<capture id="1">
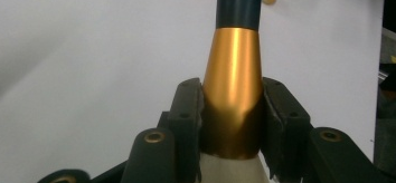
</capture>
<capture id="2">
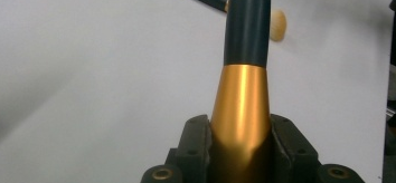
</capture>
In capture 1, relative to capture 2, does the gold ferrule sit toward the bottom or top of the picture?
Top
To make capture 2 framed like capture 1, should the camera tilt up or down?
Down
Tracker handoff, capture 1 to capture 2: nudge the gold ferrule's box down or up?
Down
